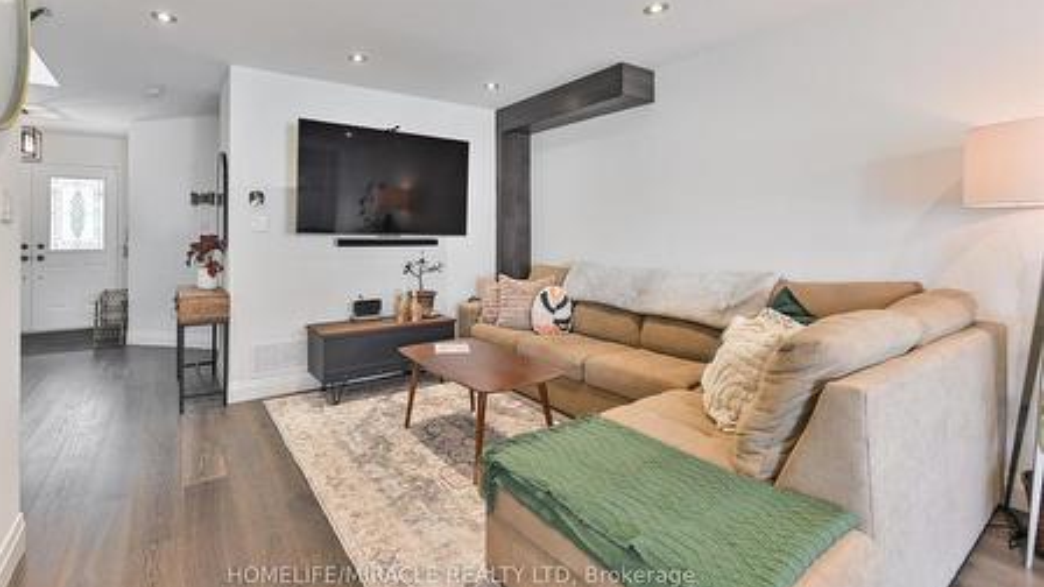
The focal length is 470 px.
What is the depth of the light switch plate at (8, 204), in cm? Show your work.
Opposite edges: (7, 189), (7, 224)
Real size ≈ 12.1 cm
Apparent size = 224 - 189 = 35 px
Depth = focal length · real size / apparent size = 470 · 12.1 / 35 = 162.5 cm
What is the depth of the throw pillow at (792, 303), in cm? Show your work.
Opposite edges: (775, 292), (805, 325)
Real size ≈ 23.7 cm
Apparent size = √((805 - 775)² + (325 - 292)²) = 45 px
Depth = focal length · real size / apparent size = 470 · 23.7 / 45 = 247.5 cm
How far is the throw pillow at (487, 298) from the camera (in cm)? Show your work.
Opposite edges: (488, 277), (489, 324)
Real size ≈ 38.0 cm
Apparent size = √((489 - 488)² + (324 - 277)²) = 47 px
Depth = focal length · real size / apparent size = 470 · 38.0 / 47 = 380.0 cm
